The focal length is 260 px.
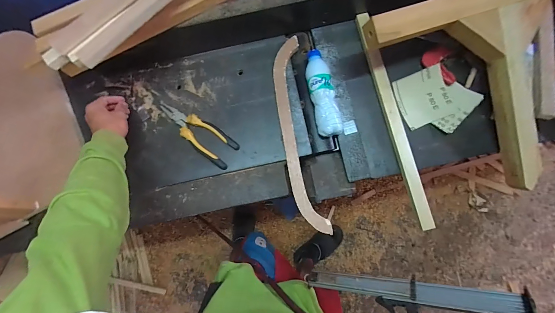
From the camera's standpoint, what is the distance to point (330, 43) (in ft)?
2.039

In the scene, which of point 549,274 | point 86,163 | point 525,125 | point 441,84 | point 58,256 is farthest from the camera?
point 549,274

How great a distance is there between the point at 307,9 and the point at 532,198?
4.836 ft

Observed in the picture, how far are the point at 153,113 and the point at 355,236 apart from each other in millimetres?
1122

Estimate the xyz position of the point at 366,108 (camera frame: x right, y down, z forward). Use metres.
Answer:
(0.200, -0.107, 0.589)

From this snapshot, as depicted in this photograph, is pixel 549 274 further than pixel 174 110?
Yes

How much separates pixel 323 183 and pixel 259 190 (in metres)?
0.145

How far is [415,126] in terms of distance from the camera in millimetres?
574

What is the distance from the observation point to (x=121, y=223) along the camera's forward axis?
0.397m

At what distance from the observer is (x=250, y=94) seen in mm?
610

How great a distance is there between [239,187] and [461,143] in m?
0.495

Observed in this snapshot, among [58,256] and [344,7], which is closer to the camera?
[58,256]

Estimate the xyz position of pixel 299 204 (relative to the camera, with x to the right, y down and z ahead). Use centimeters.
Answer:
(4.7, 10.1, 55.1)

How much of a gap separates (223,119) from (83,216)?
341mm

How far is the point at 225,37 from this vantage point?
0.633m

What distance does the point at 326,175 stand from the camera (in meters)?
0.586

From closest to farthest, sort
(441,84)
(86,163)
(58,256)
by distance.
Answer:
(58,256)
(86,163)
(441,84)

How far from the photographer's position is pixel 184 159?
60.1cm

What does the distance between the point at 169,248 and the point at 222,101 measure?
3.564ft

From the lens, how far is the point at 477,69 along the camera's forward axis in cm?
56.2

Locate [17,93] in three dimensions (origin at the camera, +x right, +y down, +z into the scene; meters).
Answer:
(-0.577, -0.139, 0.583)

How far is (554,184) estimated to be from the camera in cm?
128.4

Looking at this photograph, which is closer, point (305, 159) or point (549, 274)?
point (305, 159)
